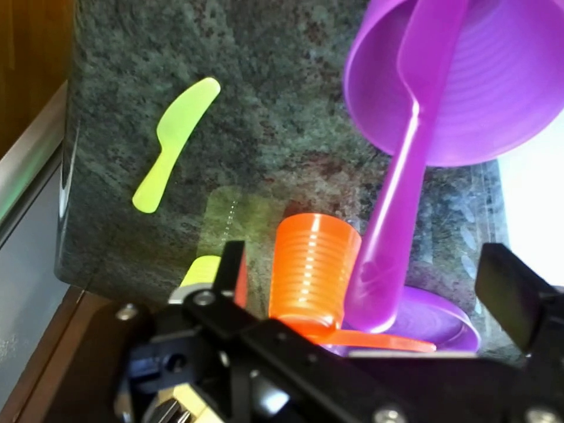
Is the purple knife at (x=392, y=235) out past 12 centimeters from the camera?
Yes
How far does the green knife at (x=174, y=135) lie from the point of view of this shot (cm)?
Its depth is about 31.7 centimeters.
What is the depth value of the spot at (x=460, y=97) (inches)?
I'd say 6.9 inches.
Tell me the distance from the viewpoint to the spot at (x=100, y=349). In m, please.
About 0.094 meters from the camera.
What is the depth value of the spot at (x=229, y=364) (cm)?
Around 9.7 centimeters.
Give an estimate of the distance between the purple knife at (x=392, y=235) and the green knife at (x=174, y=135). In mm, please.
Somewhere around 203 millimeters.
